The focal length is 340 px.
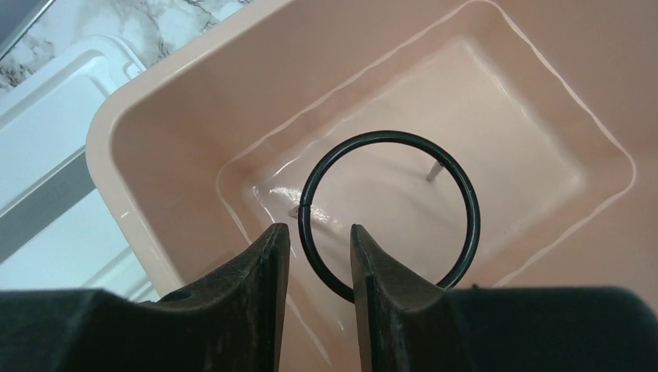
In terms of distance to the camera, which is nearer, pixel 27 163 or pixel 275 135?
pixel 275 135

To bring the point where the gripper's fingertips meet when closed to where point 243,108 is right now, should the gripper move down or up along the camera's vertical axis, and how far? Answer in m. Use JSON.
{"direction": "up", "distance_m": 0.066}

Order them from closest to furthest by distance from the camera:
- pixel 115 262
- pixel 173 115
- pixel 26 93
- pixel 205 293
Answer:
pixel 205 293 → pixel 173 115 → pixel 115 262 → pixel 26 93

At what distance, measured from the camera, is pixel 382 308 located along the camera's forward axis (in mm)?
58

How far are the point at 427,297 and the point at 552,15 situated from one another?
248 millimetres

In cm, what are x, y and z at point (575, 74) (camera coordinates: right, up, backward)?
(17.4, 8.1, -23.7)

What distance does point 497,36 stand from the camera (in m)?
0.269

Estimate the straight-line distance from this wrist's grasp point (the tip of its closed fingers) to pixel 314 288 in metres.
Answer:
0.136

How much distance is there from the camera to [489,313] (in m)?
0.032

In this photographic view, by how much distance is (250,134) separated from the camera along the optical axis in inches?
9.04

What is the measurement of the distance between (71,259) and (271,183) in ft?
0.558

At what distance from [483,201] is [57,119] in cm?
36.6

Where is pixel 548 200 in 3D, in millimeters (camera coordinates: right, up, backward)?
(177, -10, -270)

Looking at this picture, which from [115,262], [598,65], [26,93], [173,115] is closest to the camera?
[173,115]

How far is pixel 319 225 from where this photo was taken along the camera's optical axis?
0.909 feet

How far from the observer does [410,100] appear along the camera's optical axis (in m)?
0.289

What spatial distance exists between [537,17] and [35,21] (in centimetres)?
44.0

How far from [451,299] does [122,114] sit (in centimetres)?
15.7

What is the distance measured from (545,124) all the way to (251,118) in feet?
0.773

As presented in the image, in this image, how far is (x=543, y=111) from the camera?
270mm

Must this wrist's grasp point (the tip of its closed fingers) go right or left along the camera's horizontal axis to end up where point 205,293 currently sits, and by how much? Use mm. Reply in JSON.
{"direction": "left", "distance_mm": 22}

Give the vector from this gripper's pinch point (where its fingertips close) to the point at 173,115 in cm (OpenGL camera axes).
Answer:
(-7.2, 5.5, -1.5)

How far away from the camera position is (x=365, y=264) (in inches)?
3.75

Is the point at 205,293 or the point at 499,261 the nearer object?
the point at 205,293

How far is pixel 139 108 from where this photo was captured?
0.148 m

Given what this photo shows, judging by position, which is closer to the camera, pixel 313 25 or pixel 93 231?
pixel 313 25

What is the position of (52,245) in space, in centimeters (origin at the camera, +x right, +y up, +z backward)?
(-22.5, -4.6, -26.9)
